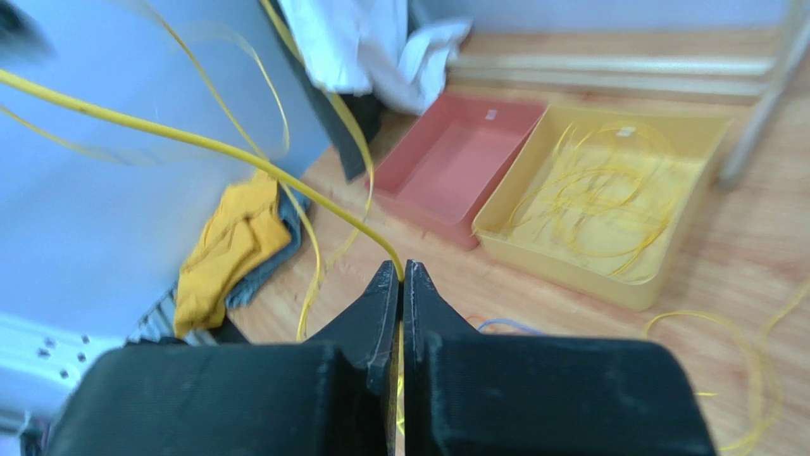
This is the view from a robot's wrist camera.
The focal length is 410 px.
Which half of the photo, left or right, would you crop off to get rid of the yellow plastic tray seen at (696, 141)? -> right
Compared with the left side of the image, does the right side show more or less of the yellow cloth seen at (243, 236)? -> less
